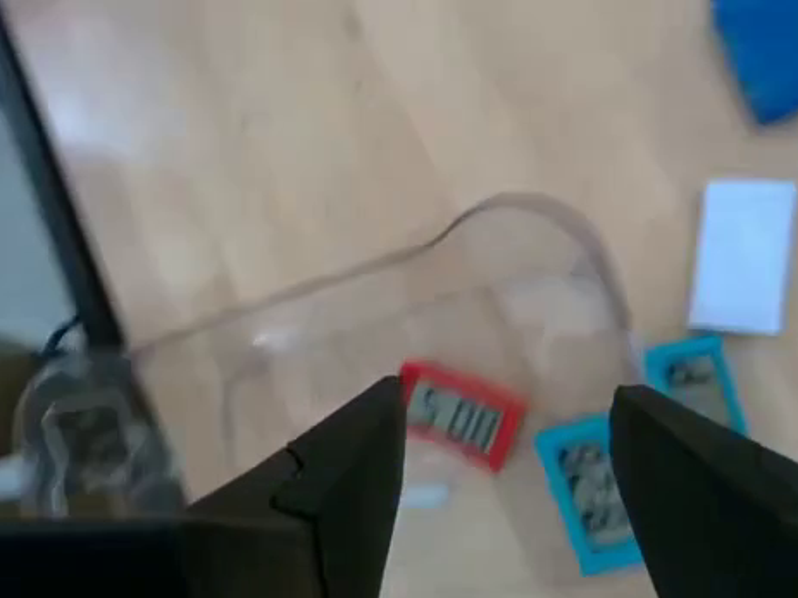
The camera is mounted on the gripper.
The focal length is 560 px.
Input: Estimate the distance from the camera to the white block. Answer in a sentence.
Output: I'd estimate 22 cm.
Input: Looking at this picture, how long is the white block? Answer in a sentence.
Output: I'd say 6 cm.
